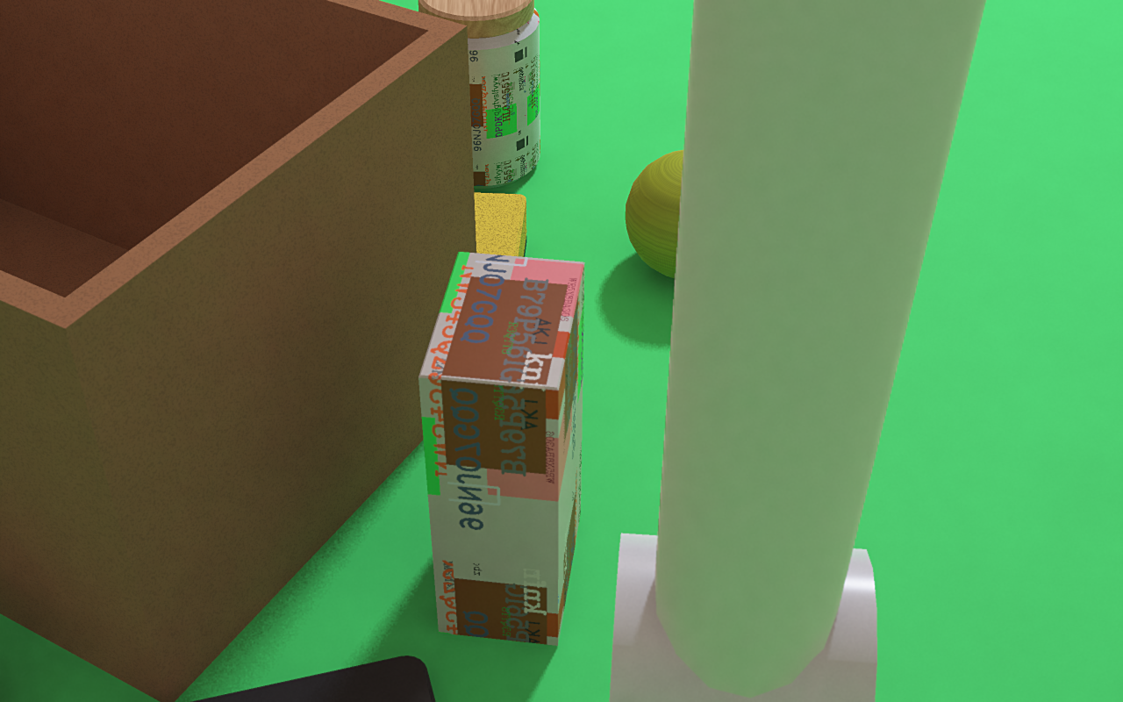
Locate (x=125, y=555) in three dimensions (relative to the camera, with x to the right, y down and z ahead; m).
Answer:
(-0.177, 0.083, 0.603)

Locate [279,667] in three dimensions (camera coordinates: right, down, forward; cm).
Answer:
(-13.0, 14.6, 68.4)

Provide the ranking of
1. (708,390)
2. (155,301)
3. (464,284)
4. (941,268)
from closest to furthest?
(708,390) → (155,301) → (464,284) → (941,268)

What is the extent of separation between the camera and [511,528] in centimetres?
64.5

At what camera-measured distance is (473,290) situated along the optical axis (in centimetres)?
63.7

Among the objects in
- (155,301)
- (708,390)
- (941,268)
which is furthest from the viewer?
(941,268)

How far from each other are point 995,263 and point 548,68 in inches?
14.53

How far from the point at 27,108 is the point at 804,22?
714 mm

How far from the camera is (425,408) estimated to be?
60.6 cm

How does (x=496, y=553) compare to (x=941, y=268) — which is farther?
(x=941, y=268)

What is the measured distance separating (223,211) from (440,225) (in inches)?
6.80

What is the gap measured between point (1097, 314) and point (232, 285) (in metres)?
0.533

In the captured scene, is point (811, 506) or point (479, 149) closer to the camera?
point (811, 506)

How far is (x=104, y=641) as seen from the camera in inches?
26.10

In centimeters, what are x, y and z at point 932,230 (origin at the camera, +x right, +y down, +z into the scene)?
(23.7, -7.7, 94.9)

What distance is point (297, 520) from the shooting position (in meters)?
0.712

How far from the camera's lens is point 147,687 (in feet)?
2.189

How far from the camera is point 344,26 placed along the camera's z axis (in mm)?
720

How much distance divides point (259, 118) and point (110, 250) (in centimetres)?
19.1

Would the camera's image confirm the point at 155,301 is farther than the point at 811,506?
Yes

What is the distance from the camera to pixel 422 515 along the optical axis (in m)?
0.757

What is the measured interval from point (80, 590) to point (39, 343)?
0.493 feet

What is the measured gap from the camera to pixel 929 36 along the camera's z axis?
0.293m
